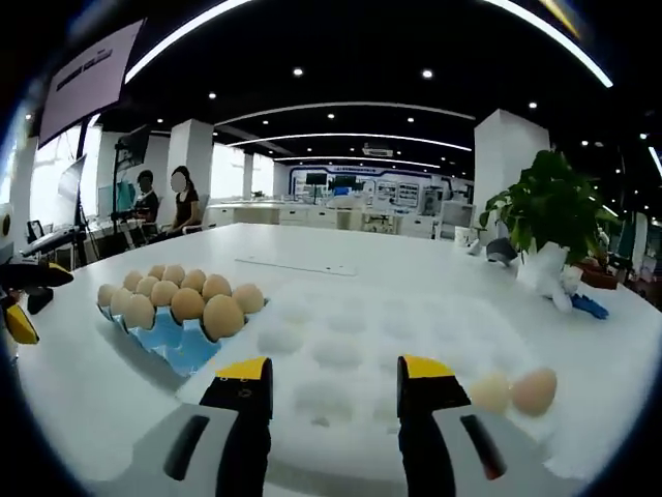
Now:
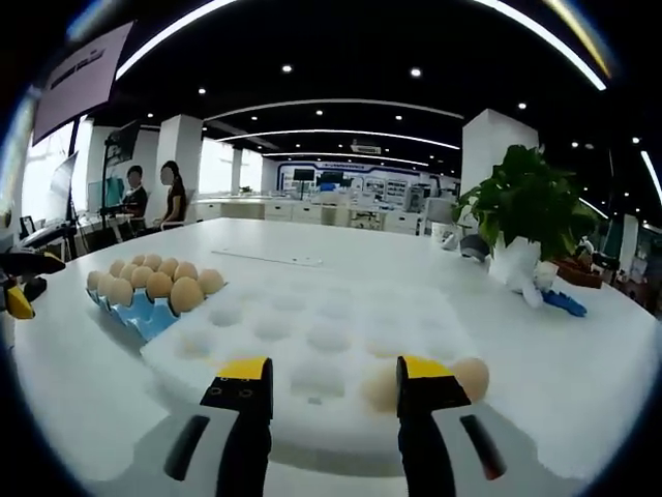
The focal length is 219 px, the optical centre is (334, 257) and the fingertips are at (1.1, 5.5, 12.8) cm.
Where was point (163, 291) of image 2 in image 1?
[194, 311]
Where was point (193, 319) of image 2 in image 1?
[237, 347]
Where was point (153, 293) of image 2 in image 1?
[180, 313]
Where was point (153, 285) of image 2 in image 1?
[180, 303]
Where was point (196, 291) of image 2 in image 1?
[233, 311]
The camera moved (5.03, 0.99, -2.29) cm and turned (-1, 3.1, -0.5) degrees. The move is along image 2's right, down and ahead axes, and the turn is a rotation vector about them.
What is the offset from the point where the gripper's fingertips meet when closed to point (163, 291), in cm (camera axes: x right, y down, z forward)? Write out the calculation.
Same point in image 1: (194, 311)
Lens distortion: significant, but it mostly cancels in the depth
With the camera's turn undone = (194, 311) rotated by (1, -3.1, 0.5) degrees = (177, 308)
Shift in y = 308 - 291 = 17 px
Pixels from centre = 308 - 257 = 51 px
Depth = (focal length * move down - pixels from centre * move ahead) / shift = (219 * 0.99 - 51 * (-2.29)) / 17 = (216.81 - (-116.79)) / 17 = 333.6 / 17 = 19.6 cm
Right of the camera ~ -20.0 cm
Down from the camera ~ 4.0 cm
From the fingertips = (right, down, depth) - fingertips = (-20.0, 4.0, 19.6) - (1.1, 5.5, 12.8) = (-21.1, -1.5, 6.8) cm
Is that point where the fingertips would close? no
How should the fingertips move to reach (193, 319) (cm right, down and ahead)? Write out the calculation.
Same point in image 1: (237, 347)
Lens distortion: too large to triangulate
Estimated depth ~ 18.0 cm
Right of the camera ~ -14.1 cm
Down from the camera ~ 6.3 cm
From the fingertips = (right, down, depth) - fingertips = (-14.1, 6.3, 18.0) - (1.1, 5.5, 12.8) = (-15.2, 0.8, 5.2) cm
Is that point where the fingertips would close? no
